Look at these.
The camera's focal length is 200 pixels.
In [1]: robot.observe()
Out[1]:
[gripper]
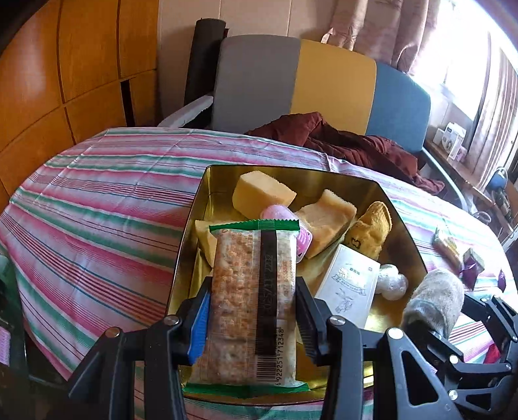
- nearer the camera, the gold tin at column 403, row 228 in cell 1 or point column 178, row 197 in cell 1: gold tin at column 403, row 228 in cell 1
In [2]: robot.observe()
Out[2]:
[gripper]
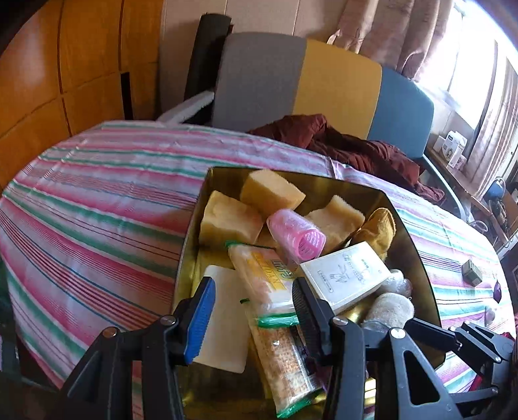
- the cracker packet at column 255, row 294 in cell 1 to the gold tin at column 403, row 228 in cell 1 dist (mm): 242
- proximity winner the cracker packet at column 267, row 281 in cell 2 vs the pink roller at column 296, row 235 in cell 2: cracker packet
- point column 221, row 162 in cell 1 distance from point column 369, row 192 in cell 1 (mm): 278
